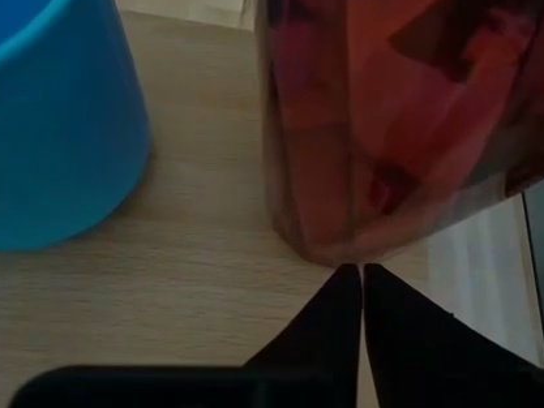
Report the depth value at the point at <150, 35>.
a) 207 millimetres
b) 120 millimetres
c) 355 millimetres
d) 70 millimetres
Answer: a)
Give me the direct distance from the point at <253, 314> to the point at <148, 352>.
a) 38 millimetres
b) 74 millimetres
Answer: a)
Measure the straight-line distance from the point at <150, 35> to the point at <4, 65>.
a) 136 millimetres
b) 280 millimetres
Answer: a)
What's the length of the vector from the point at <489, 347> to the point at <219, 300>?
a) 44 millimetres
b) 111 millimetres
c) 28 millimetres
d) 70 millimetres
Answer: b)
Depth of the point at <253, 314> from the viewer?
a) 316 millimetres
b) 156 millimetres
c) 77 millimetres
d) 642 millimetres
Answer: b)
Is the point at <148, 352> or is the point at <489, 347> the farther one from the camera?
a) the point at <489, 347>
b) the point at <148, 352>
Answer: b)
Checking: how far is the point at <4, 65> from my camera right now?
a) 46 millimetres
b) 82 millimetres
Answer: b)
